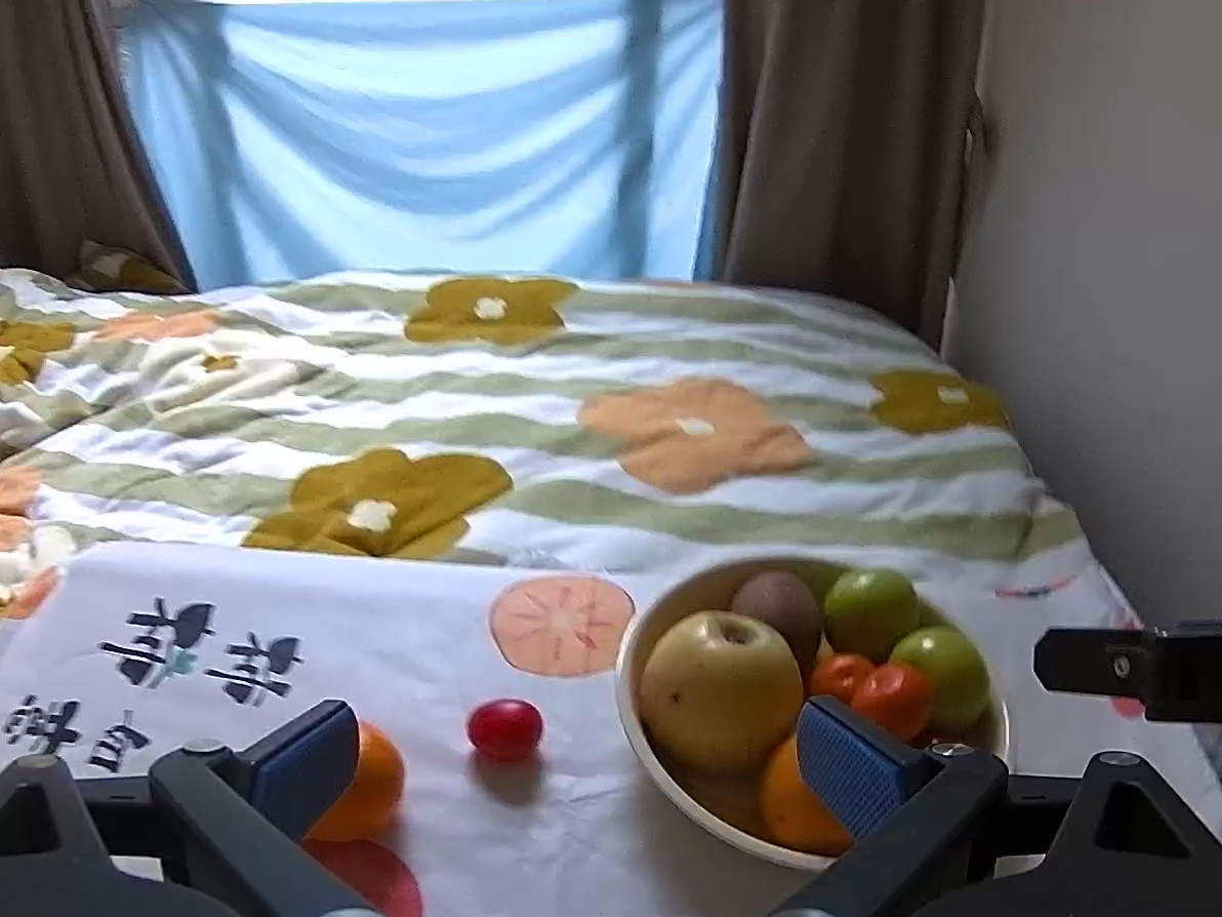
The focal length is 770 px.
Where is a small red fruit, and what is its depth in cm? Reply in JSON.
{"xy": [507, 729], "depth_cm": 34.4}
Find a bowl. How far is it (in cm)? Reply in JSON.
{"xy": [719, 803], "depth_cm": 32.0}
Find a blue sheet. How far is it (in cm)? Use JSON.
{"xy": [467, 132], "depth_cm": 145.6}
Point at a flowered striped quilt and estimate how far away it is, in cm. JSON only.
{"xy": [17, 420], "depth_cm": 91.6}
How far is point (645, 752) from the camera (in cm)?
31.7
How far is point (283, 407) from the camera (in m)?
1.011
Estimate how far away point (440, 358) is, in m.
1.117
